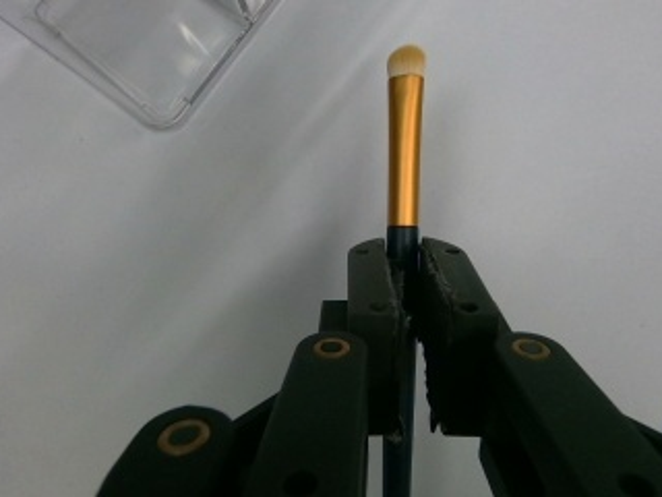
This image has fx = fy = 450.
The camera sees the small gold-ferrule brush at pixel (x=404, y=141) at a depth of 3.4 inches.
Between the small gold-ferrule brush at pixel (x=404, y=141) and the spot at pixel (x=383, y=36), the distance is 2.7 inches.
As the crow flies, the spot at pixel (x=29, y=353) to the spot at pixel (x=373, y=346) is 4.6 inches.
Seen from the camera, the spot at pixel (x=13, y=404) lies at a depth of 5.4 inches.
Comparing how far the spot at pixel (x=29, y=353) and the spot at pixel (x=373, y=346) are from the camera, the nearer is the spot at pixel (x=373, y=346).
From the camera's viewpoint, the farther of the spot at pixel (x=321, y=353) and the spot at pixel (x=383, y=36) is the spot at pixel (x=383, y=36).
The spot at pixel (x=79, y=108) lies at roughly 5.6 inches from the camera.
Looking through the camera, the spot at pixel (x=466, y=179) is about 5.3 inches away.
